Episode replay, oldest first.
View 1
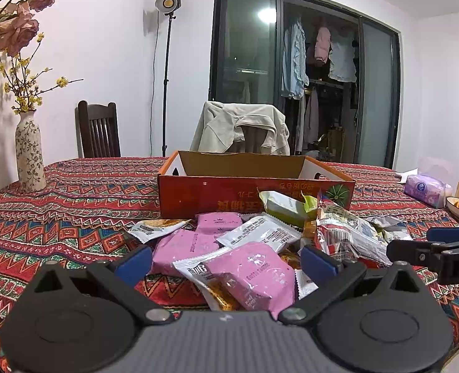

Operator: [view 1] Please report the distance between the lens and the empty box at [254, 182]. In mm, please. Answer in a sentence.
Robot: The picture puts the empty box at [254, 182] at a depth of 341 mm.
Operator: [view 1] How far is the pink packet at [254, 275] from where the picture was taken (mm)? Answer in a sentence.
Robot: The z-distance from the camera to the pink packet at [254, 275] is 180 mm.
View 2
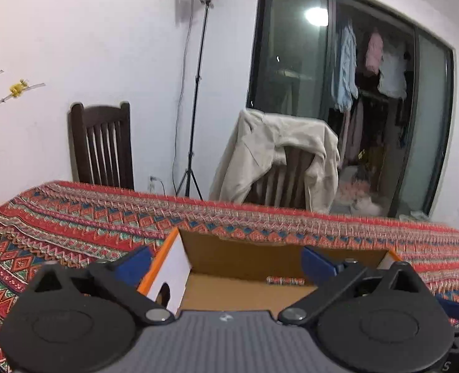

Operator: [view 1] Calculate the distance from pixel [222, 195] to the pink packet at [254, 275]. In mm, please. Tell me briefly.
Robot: Pixel [222, 195] and the pink packet at [254, 275] are 177 mm apart.
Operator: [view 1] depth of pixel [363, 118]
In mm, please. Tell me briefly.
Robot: Pixel [363, 118] sits 2285 mm from the camera.
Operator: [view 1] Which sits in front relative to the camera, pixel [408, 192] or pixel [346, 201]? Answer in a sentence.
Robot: Checking pixel [408, 192] against pixel [346, 201], the one with less depth is pixel [346, 201].
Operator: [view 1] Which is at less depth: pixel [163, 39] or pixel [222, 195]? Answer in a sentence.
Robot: Measured from the camera, the closer of pixel [163, 39] and pixel [222, 195] is pixel [222, 195].
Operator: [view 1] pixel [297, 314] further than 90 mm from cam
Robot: no
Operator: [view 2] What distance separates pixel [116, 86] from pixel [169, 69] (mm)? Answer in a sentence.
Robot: Taking depth into account, pixel [116, 86] and pixel [169, 69] are 631 mm apart.
